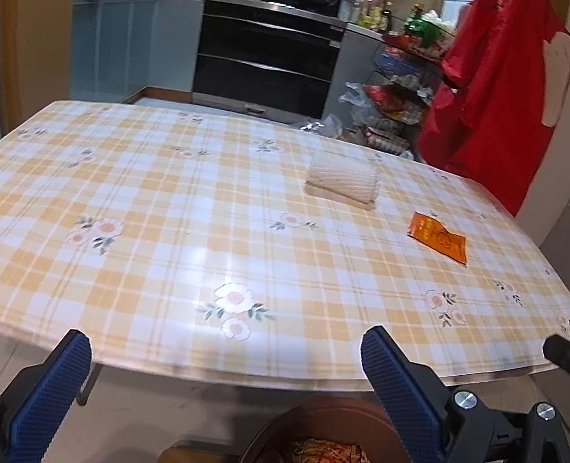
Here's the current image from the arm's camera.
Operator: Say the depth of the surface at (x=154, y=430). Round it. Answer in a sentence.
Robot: The camera sees the surface at (x=154, y=430) at a depth of 61 centimetres.
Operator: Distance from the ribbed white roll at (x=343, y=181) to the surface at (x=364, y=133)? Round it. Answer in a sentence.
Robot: The vector from the surface at (x=364, y=133) to the ribbed white roll at (x=343, y=181) has a length of 131 centimetres.
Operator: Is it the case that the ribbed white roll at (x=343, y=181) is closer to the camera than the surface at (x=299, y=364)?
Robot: No
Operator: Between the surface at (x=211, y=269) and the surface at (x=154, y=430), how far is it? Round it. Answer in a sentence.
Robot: In the real scene, the surface at (x=154, y=430) and the surface at (x=211, y=269) are separated by 52 centimetres, point to point.
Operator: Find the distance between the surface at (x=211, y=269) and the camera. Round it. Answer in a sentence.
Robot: Seen from the camera, the surface at (x=211, y=269) lies at a depth of 35 centimetres.
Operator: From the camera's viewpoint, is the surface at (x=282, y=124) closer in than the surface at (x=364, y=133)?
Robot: No
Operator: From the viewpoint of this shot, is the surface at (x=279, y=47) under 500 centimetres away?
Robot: Yes
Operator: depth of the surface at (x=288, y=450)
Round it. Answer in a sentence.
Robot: By my estimate, the surface at (x=288, y=450) is 38 centimetres from the camera.
